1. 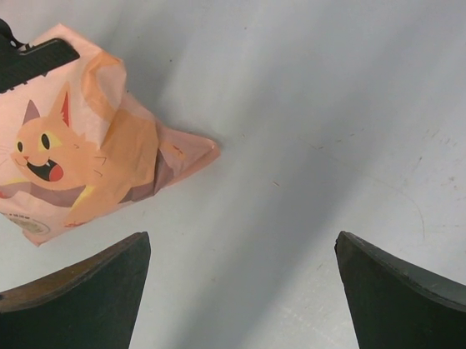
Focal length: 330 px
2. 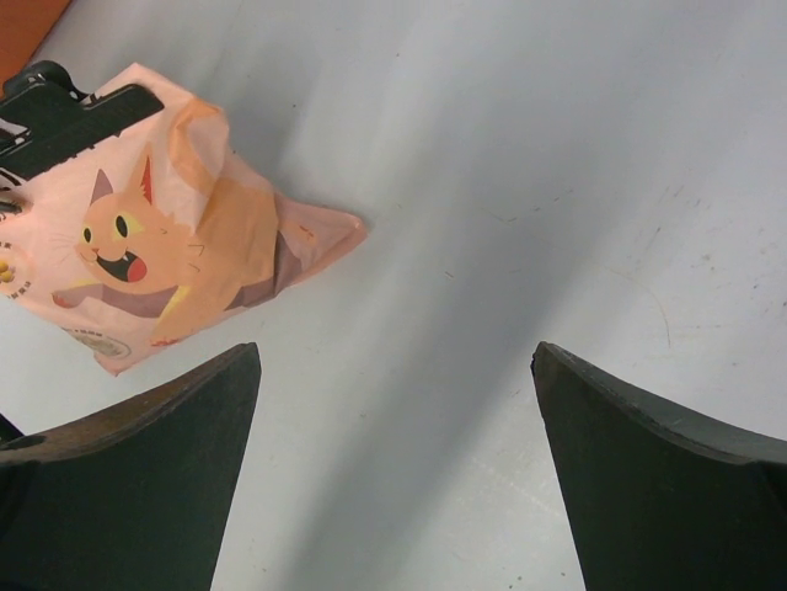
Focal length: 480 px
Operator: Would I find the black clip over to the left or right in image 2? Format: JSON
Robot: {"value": "left"}
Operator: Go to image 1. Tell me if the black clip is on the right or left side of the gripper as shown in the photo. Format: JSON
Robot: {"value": "left"}
